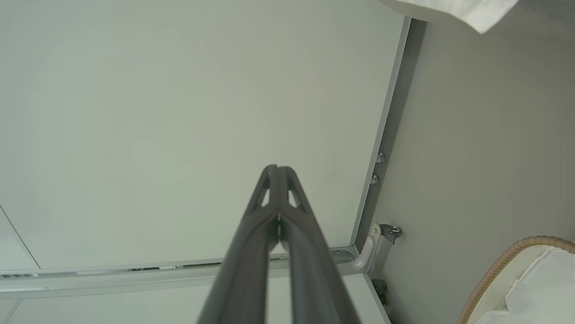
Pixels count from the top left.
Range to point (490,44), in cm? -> That's 51.2 cm.
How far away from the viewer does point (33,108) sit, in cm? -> Approximately 58.9 cm.
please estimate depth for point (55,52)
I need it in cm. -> Its depth is about 53.7 cm.
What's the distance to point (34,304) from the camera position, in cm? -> I'd say 72.7 cm.
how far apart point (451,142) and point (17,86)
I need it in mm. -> 1042 mm or so.
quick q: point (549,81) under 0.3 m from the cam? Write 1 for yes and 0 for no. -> 0
